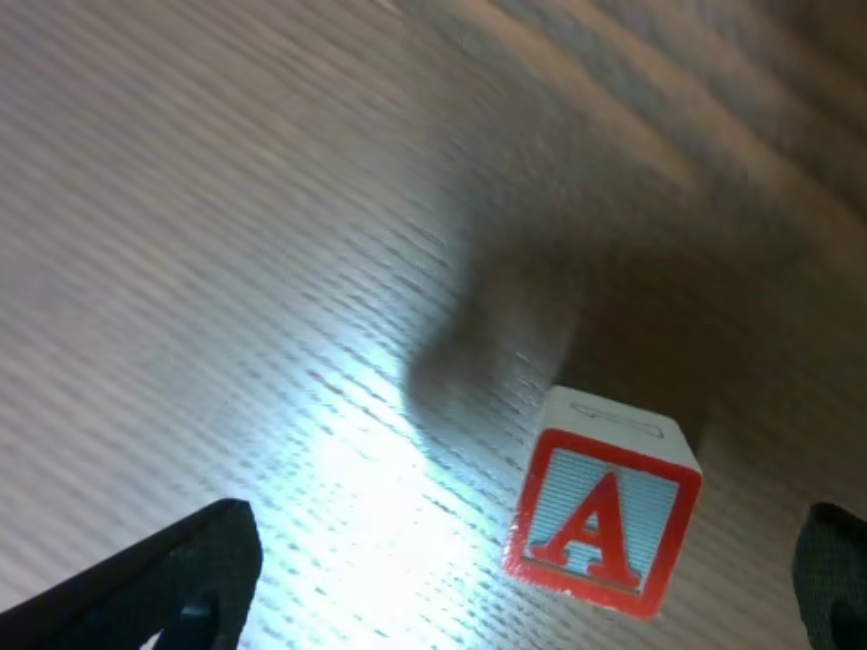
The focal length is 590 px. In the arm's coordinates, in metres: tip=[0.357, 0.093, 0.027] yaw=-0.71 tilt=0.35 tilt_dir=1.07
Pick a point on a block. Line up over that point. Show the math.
Block: pixel (611, 490)
Where the gripper would land: (517, 515)
Offset right in the image: about 0.017 m
Offset up in the image: about 0.005 m
Image right, in the arm's axes = (cos(yaw), sin(yaw)) = (cos(-0.71), sin(-0.71)) = (0.758, -0.652)
Image up, in the arm's axes = (-sin(yaw), cos(yaw)) = (0.652, 0.758)
Move = offset right * image right + offset up * image up = 0.017 * (0.758, -0.652) + 0.005 * (0.652, 0.758) = (0.016, -0.007) m
Target = tip + move = (0.357, 0.093) + (0.016, -0.007) = (0.373, 0.086) m
Distance to move = sqrt(0.016^2 + (-0.007)^2) = 0.017 m
Lined up before moving (within 0.02 m)? 0.017 < 0.02, so yes
